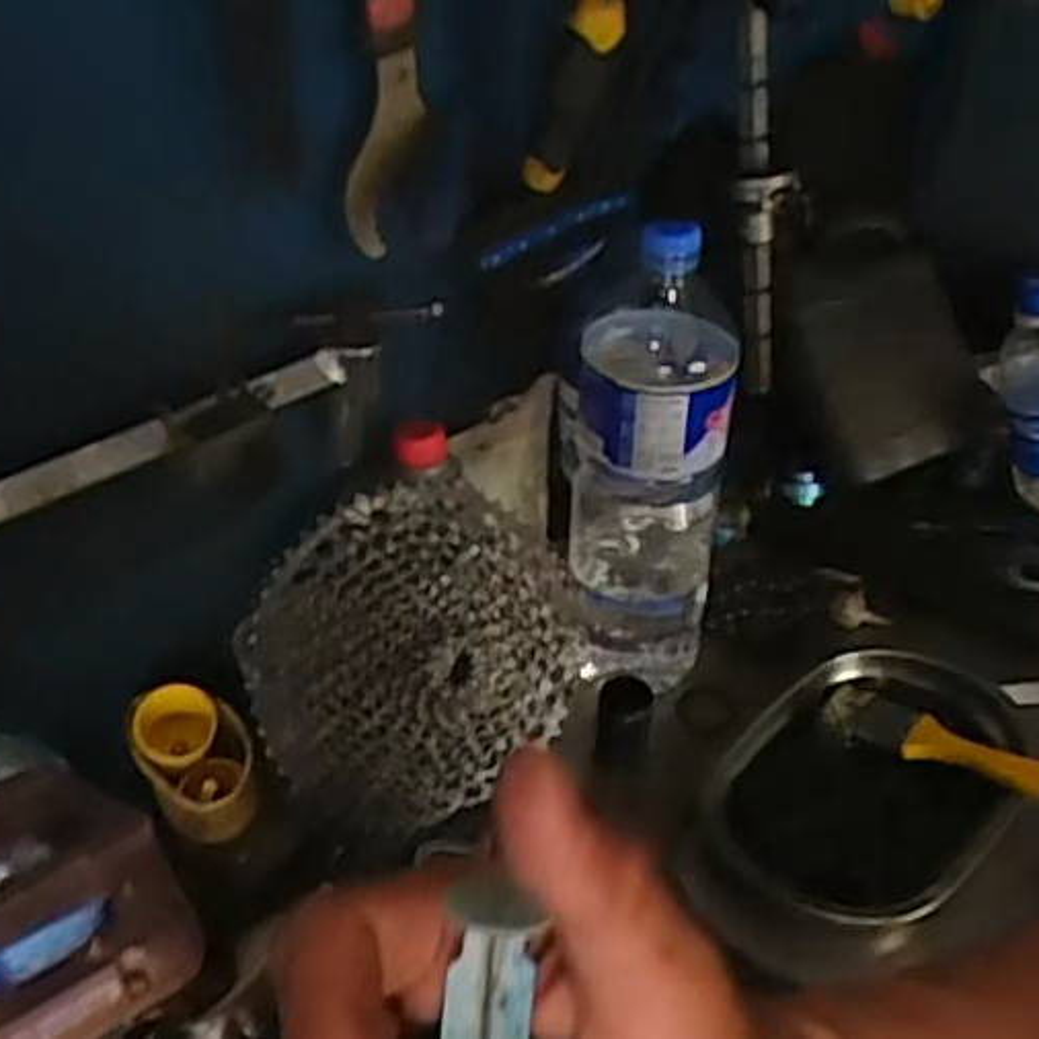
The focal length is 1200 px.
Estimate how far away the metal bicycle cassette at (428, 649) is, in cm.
68.7
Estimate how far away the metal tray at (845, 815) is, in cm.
71.1
